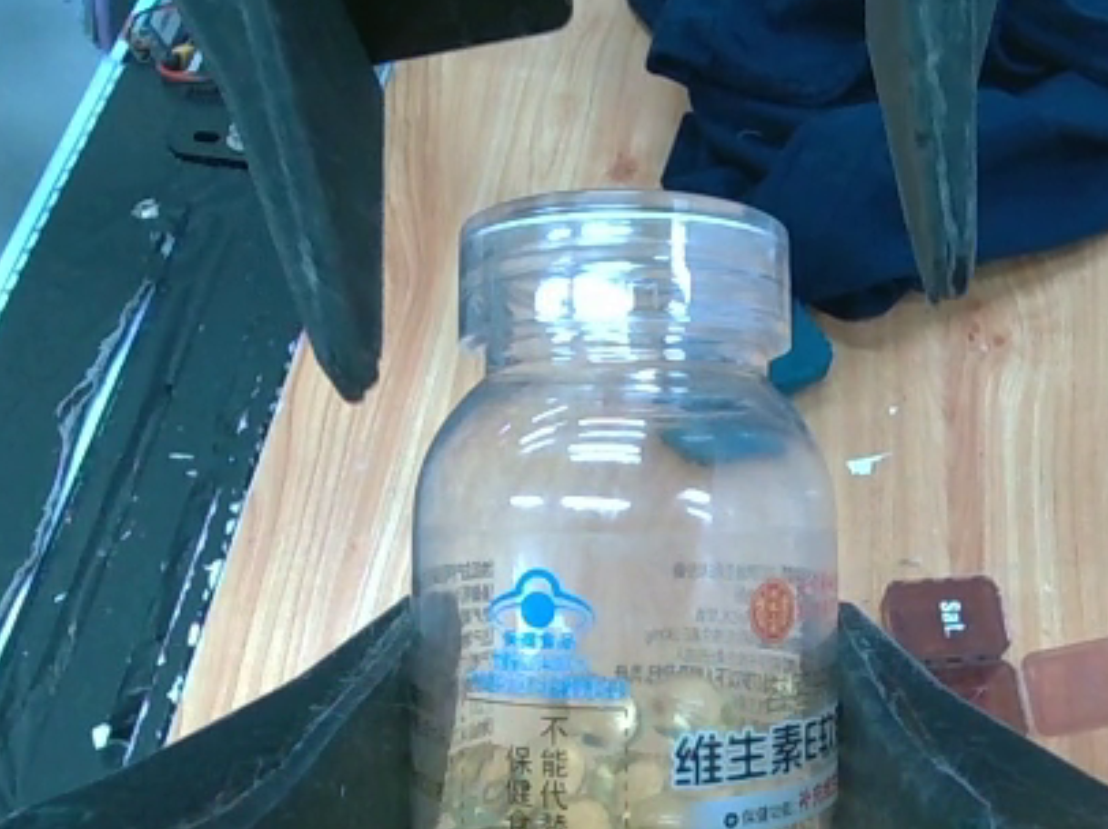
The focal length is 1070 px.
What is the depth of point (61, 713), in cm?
34.7
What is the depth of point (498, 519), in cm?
10.8
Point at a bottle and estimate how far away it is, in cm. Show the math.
Position in the image: (626, 522)
Opposite edges: (427, 657), (833, 657)
Size in pixels = 833 - 427 = 406 px
Actual size ≈ 4.3 cm
Depth = focal length · actual size / size in pixels = 1070 · 4.3 / 406 = 11.3 cm
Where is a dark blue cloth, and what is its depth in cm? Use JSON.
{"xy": [760, 25], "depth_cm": 43.9}
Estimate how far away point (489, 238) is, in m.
0.113
